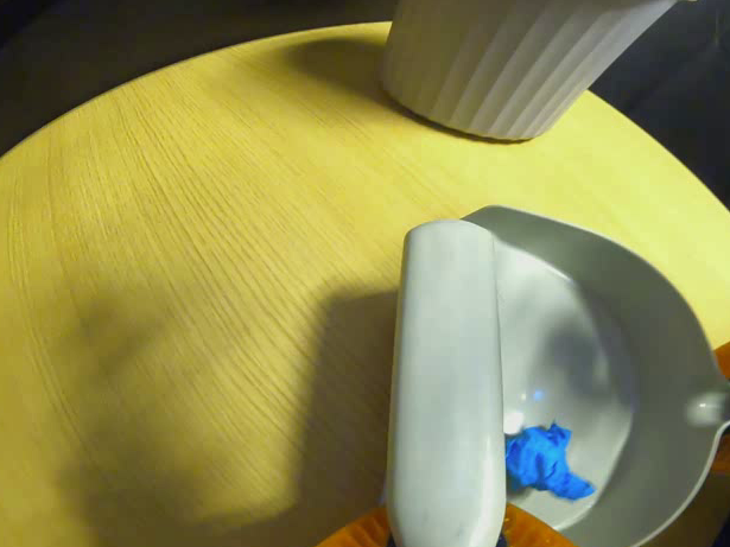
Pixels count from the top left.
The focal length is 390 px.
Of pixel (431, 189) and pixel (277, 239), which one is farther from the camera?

pixel (431, 189)

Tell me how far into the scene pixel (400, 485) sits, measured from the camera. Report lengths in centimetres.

around 9 centimeters

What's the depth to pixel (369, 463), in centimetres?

around 17 centimeters

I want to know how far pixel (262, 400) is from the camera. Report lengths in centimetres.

around 18 centimeters

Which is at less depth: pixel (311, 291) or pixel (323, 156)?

pixel (311, 291)

